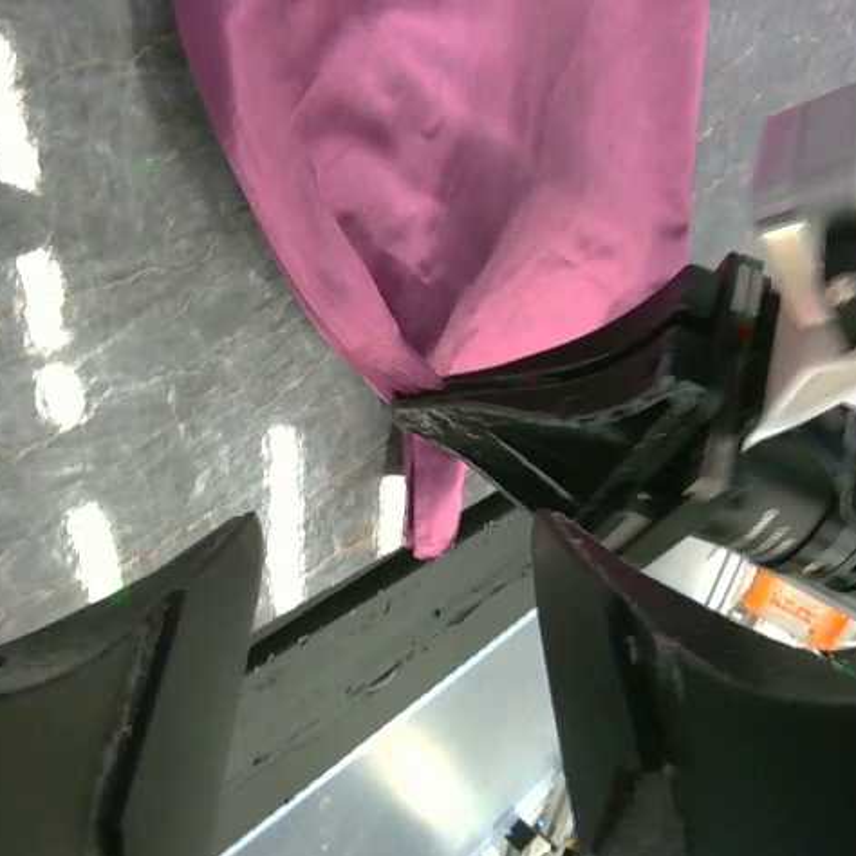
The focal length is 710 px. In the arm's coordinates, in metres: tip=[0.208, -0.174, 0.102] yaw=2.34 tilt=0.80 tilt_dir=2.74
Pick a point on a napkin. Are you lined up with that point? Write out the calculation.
Napkin: at (483, 161)
Where the gripper would land if it went straight down: (167, 365)
Gap right in the picture ~ 0.134 m
Gap up in the picture ~ 0.037 m
Picture right, in the arm's axes = (cos(yaw), sin(yaw)) = (cos(2.34), sin(2.34)) = (-0.696, 0.718)
Picture up, in the arm's axes = (-sin(yaw), cos(yaw)) = (-0.718, -0.696)
Move = gap right * picture right + gap up * picture up = 0.134 * (-0.696, 0.718) + 0.037 * (-0.718, -0.696) = (-0.120, 0.070) m
Target = tip + move = (0.208, -0.174) + (-0.120, 0.070) = (0.088, -0.104) m
Distance to move = sqrt((-0.120)**2 + 0.070**2) = 0.139 m
Lined up (within 0.02 m)? 0.139 >= 0.02, so no
